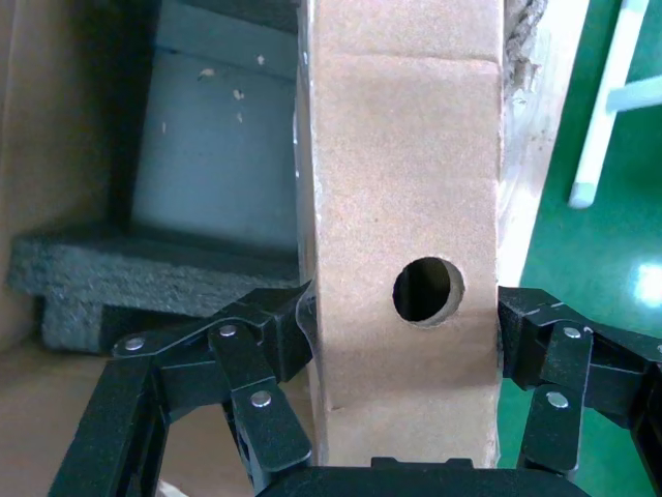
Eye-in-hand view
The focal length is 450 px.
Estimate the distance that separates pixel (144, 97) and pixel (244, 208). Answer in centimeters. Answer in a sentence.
The Euclidean distance from pixel (144, 97) to pixel (244, 208) measures 13.9 centimeters.
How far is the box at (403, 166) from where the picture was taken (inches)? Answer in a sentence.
In camera coordinates, the box at (403, 166) has a depth of 4.5 inches.
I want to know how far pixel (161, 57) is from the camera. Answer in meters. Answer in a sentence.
Along the camera's viewing axis, pixel (161, 57) is 0.436 meters out.
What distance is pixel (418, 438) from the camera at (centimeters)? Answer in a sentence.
Seen from the camera, pixel (418, 438) lies at a depth of 12.3 centimeters.
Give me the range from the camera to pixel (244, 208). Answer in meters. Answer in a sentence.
From the viewpoint of this photo, pixel (244, 208) is 0.468 meters away.
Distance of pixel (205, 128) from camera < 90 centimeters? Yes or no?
Yes
